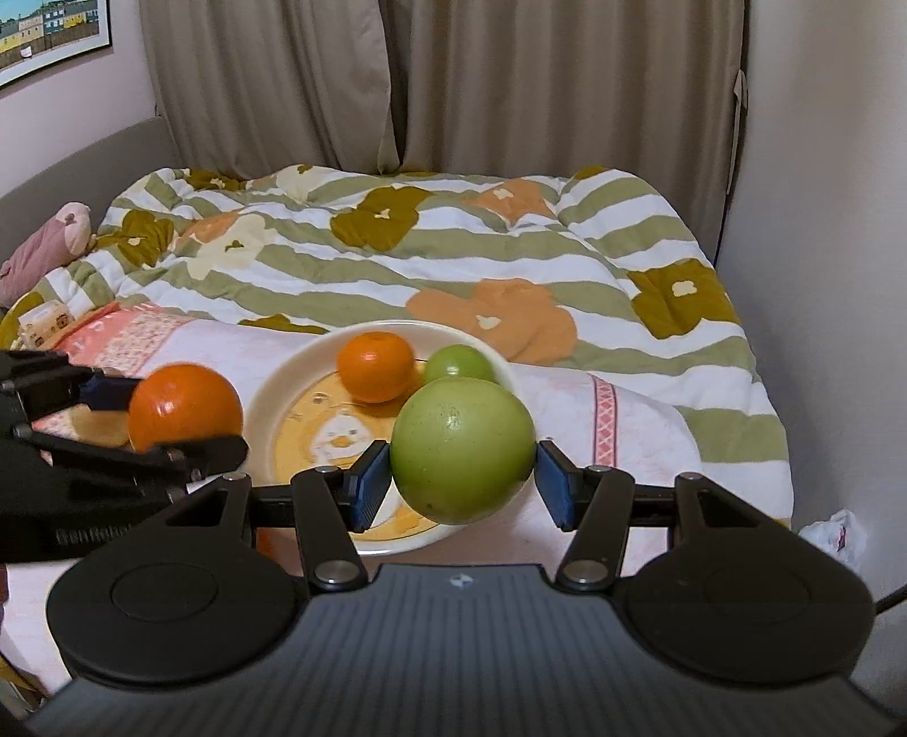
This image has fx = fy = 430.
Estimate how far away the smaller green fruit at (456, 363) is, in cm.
27.8
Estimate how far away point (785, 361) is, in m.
0.711
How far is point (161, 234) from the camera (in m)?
0.986
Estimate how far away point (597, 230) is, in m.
0.896
